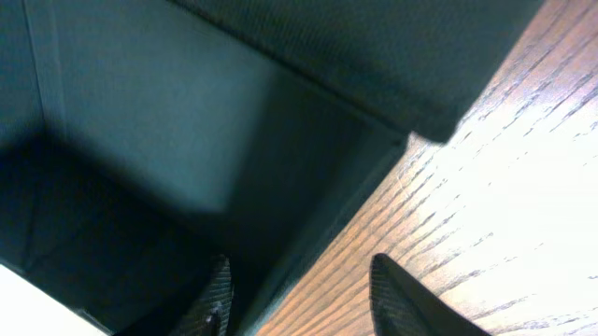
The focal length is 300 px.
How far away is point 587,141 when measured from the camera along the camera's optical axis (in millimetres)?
105

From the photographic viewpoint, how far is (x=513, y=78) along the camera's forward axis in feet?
0.341

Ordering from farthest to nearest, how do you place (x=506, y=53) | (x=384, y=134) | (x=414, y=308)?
(x=384, y=134) > (x=506, y=53) > (x=414, y=308)

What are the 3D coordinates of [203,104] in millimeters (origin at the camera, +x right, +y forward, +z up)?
(-47, 153, 32)

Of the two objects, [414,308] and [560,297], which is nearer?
[414,308]

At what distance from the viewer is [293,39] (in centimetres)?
11.8

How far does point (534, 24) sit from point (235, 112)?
119 millimetres

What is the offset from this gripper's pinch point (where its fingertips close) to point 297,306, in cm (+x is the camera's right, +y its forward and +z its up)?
(0.1, 12.6, -6.8)

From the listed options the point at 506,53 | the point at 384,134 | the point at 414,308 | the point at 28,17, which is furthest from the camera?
the point at 28,17

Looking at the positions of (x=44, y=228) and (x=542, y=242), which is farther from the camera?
(x=44, y=228)

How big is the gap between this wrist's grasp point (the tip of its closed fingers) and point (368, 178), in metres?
0.064

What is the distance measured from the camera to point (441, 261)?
15.4 centimetres

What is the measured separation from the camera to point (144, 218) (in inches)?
7.95

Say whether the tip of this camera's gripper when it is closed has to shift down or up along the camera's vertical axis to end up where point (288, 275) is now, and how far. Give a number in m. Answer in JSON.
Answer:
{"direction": "down", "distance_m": 0.038}

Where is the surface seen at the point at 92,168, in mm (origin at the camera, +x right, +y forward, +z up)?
(-144, 213, -1)

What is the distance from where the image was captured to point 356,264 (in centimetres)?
17.8

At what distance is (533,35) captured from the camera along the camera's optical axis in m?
0.096

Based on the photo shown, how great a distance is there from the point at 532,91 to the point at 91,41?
0.203 m

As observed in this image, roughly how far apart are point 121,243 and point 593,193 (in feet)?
0.765

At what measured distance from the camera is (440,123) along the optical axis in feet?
0.385

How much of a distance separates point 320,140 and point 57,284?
0.155 meters

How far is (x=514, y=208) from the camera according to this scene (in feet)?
0.416

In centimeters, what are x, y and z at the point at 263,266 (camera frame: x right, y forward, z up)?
(-2.2, 20.3, -6.7)

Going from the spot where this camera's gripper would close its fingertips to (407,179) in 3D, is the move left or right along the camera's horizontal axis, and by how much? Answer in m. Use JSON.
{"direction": "right", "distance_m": 0.051}

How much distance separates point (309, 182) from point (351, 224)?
0.115 feet

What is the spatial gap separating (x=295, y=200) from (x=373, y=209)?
4.0 centimetres

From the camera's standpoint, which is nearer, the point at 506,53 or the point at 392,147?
the point at 506,53
